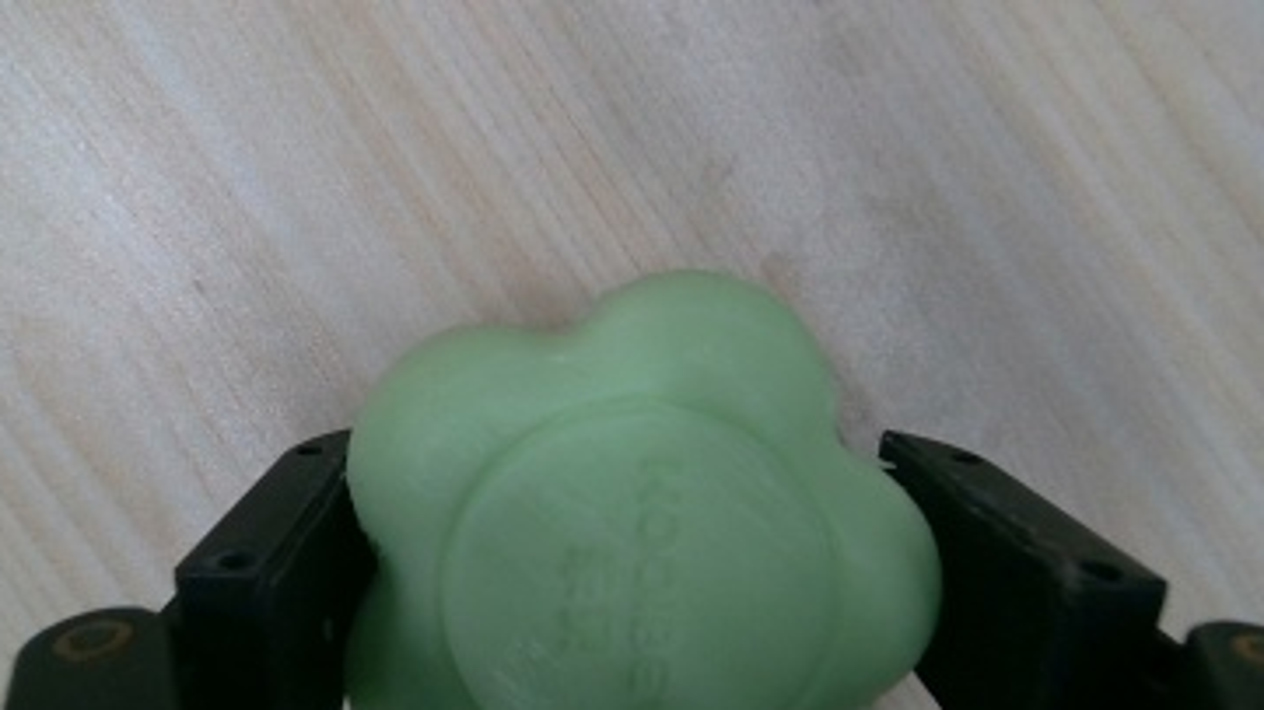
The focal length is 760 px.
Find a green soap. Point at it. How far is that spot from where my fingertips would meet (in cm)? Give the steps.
Where the fingertips would meet: at (608, 477), depth ≈ 11.2 cm
Green soap: at (656, 596), depth ≈ 6.2 cm
Forward = object depth − fingertip depth = 6.2 − 11.2 = -5.0 cm
Right of the fingertips ≈ 0.0 cm
Down from the fingertips ≈ 0.6 cm
Straight-line distance = √(forward² + right² + down²) = √((-5.0)² + 0.0² + 0.6²) = 5.0 cm
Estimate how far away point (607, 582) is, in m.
0.062
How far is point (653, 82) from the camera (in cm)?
10.1
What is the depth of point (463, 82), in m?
0.101
